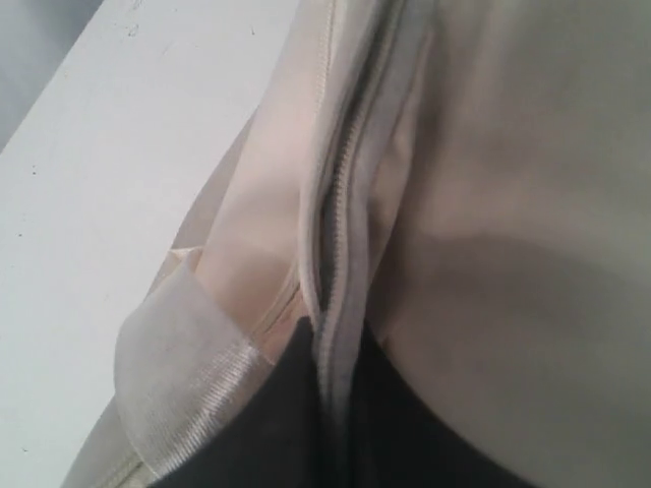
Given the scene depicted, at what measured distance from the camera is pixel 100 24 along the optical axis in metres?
0.364

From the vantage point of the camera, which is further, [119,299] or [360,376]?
[119,299]

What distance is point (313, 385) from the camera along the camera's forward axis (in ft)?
0.284

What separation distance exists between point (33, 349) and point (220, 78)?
0.205 m

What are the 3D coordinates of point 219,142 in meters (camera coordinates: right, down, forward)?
(-0.064, -0.048, 0.304)

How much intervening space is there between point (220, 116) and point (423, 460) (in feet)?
0.892

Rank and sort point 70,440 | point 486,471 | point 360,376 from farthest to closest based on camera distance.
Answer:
point 70,440
point 360,376
point 486,471

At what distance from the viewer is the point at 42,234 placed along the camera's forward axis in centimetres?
32.8

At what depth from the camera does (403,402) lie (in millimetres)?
80

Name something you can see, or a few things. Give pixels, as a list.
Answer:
- webbing handle [178, 360]
- zipper tape [332, 305]

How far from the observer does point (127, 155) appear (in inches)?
12.63

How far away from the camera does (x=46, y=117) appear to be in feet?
1.165

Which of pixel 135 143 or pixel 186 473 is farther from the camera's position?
pixel 135 143

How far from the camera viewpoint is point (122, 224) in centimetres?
30.9

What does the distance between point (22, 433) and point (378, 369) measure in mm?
300

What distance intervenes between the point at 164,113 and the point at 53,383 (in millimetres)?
178

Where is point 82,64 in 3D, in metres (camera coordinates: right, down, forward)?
(-0.170, -0.111, 0.357)

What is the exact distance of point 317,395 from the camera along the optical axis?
0.086 metres
